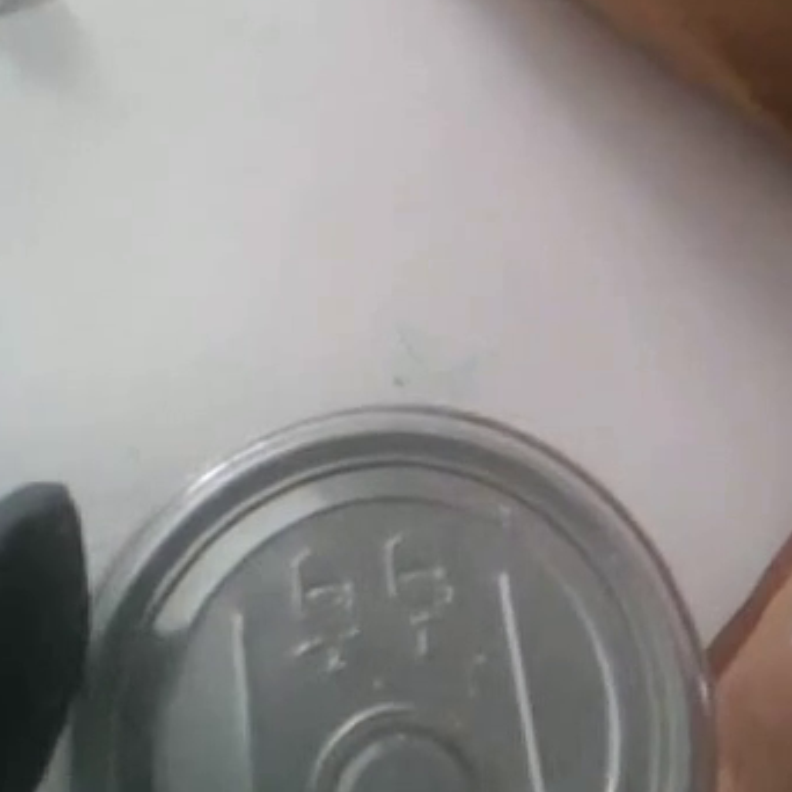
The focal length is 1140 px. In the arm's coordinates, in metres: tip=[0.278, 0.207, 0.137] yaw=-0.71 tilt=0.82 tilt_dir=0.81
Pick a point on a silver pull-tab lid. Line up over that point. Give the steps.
Silver pull-tab lid: at (399, 670)
Going straight down, the gripper lands at: (485, 609)
Offset right in the picture: about -0.009 m
Offset up in the picture: about -0.006 m
Picture right, in the arm's axes = (cos(yaw), sin(yaw)) = (cos(-0.71), sin(-0.71)) = (0.758, -0.652)
Picture up, in the arm's axes = (-sin(yaw), cos(yaw)) = (0.652, 0.758)
Move = offset right * picture right + offset up * picture up = -0.009 * (0.758, -0.652) + (-0.006) * (0.652, 0.758) = (-0.011, 0.001) m
Target = tip + move = (0.278, 0.207) + (-0.011, 0.001) = (0.267, 0.208) m
Distance to move = sqrt((-0.011)^2 + 0.001^2) = 0.011 m
Lined up before the move (within 0.02 m)? 0.011 < 0.02, so yes
